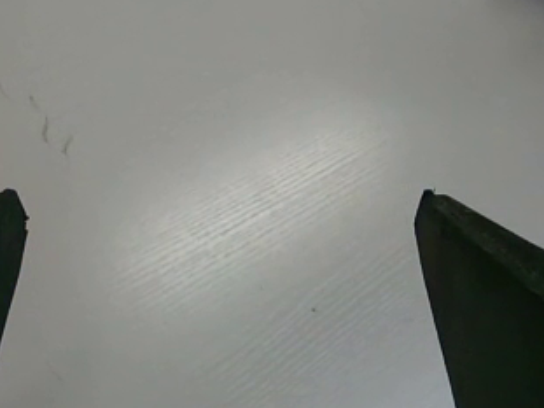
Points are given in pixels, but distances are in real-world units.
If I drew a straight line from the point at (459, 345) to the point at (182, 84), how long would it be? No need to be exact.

It comes to 38 cm.

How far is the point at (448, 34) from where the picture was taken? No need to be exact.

The point at (448, 34) sits about 56 cm away.

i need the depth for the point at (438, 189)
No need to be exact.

The depth is 53 cm.

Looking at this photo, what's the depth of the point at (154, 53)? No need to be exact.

Depth: 48 cm.

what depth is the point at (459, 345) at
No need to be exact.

The point at (459, 345) sits about 13 cm away.

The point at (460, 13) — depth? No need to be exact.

I'd estimate 57 cm.

